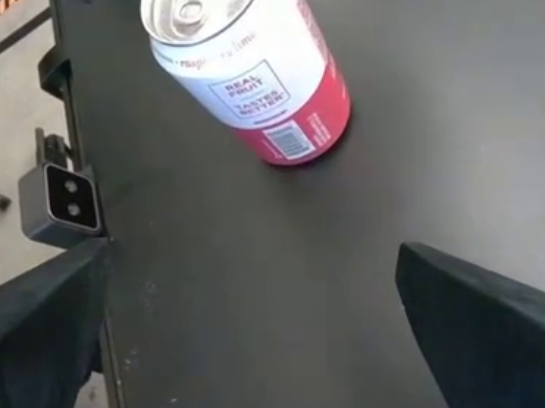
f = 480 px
vertical aim offset for the can, gripper frame - 1.5 inches up.
jaw tips to the can forward along the approach axis - 3.5 inches.
